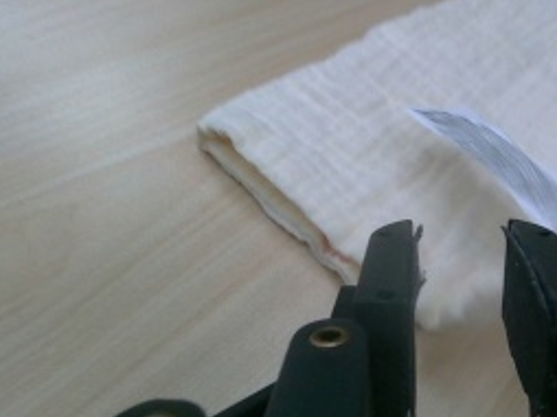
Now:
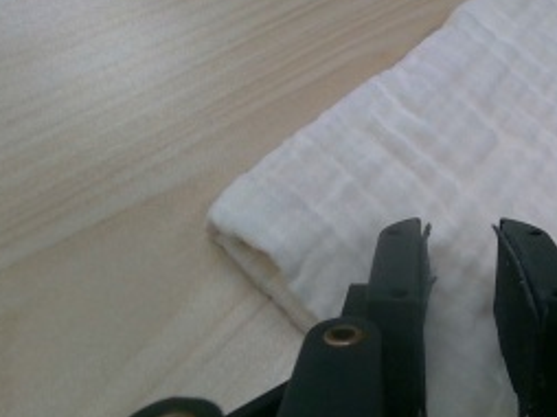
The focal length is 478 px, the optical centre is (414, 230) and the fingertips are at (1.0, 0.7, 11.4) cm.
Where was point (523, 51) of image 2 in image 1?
[411, 53]
